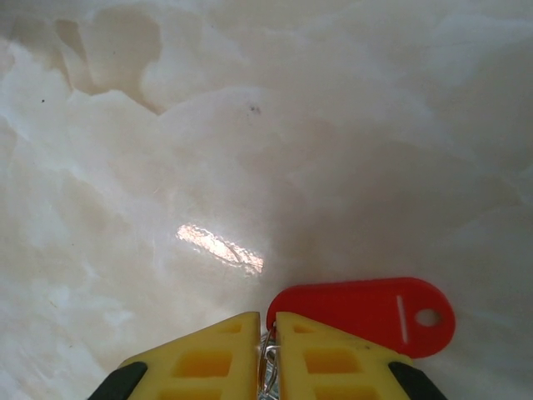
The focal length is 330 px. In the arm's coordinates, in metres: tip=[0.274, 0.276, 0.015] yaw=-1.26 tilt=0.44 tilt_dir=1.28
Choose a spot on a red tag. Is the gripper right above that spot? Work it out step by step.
Red tag: at (378, 310)
Where the gripper would land: (276, 316)
Gap right in the image ≈ 0.029 m
Gap up in the image ≈ 0.009 m
Image right, in the arm's axes = (cos(yaw), sin(yaw)) = (cos(-1.26), sin(-1.26)) = (0.306, -0.952)
Image up, in the arm's axes = (-sin(yaw), cos(yaw)) = (0.952, 0.306)
Move = gap right × image right + gap up × image up = 0.029 × (0.306, -0.952) + 0.009 × (0.952, 0.306) = (0.017, -0.025) m
New position = tip + move = (0.274, 0.276) + (0.017, -0.025) = (0.291, 0.251) m
Length of the move = √(0.017² + (-0.025)²) = 0.030 m
Lined up (within 0.02 m)? 0.030 ≥ 0.02, so no
